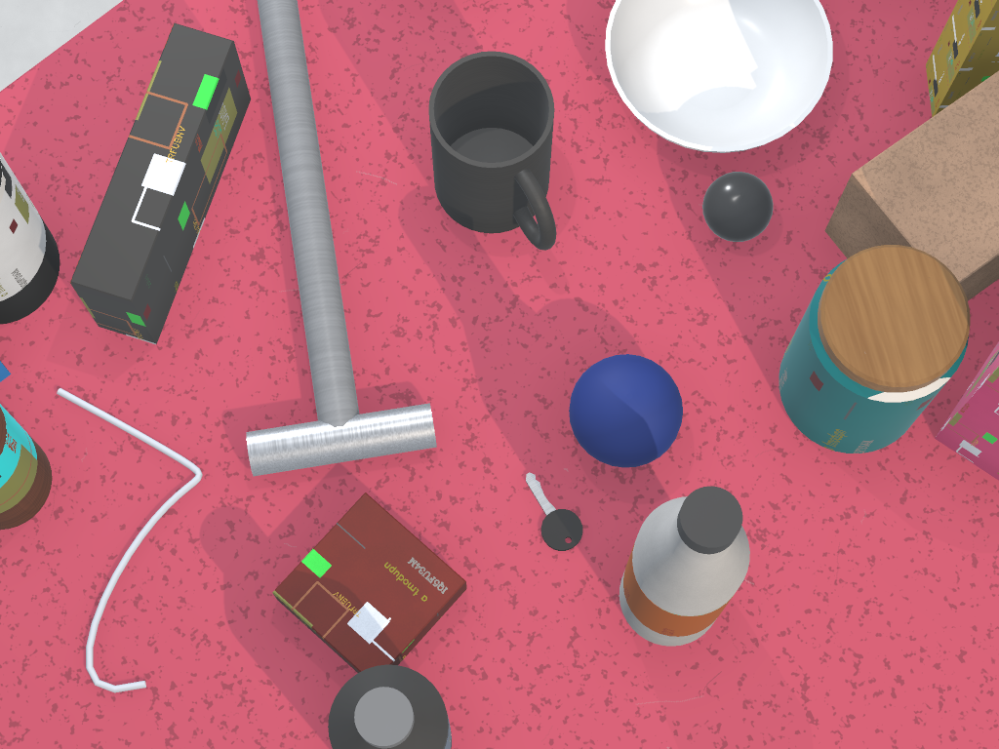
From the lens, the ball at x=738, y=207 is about 1193 mm away.
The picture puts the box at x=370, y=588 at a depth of 1144 mm.
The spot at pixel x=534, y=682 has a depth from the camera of 1158 mm.
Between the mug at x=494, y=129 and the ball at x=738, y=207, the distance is 165 mm.
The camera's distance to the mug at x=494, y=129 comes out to 1246 mm.
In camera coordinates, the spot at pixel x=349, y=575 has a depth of 1146 mm.
